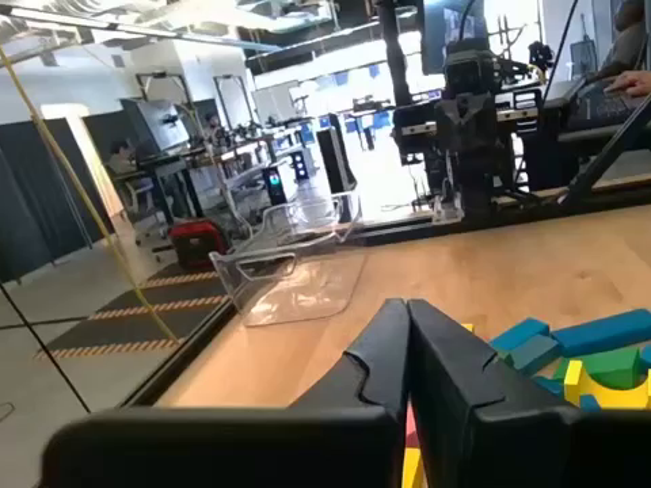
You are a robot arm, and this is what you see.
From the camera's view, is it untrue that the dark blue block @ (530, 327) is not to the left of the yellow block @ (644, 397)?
yes
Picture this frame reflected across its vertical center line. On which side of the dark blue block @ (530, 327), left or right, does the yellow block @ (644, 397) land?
left
